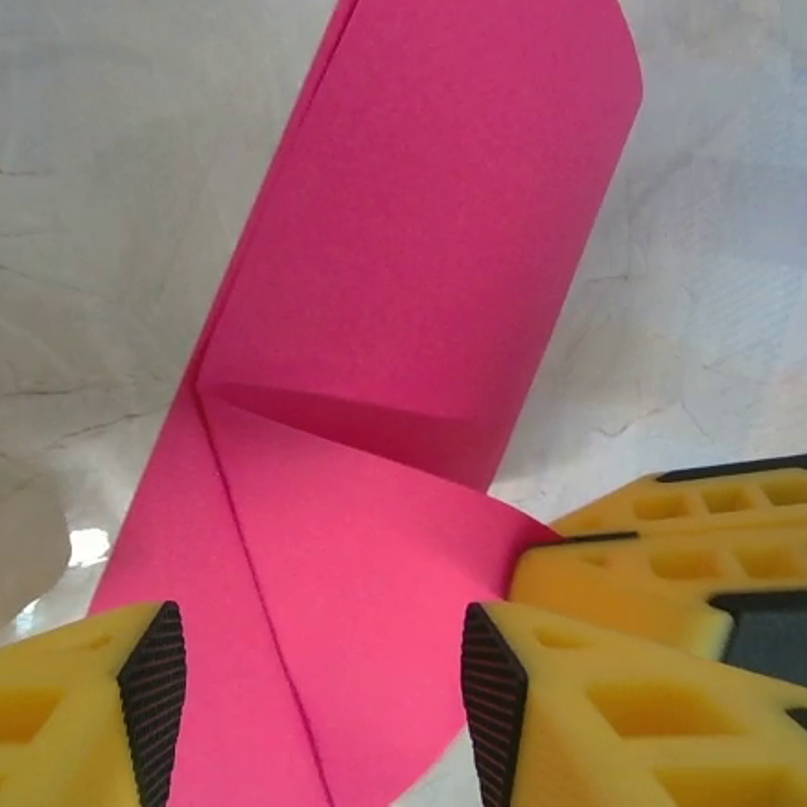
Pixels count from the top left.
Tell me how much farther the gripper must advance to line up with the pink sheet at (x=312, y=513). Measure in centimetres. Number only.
3.6
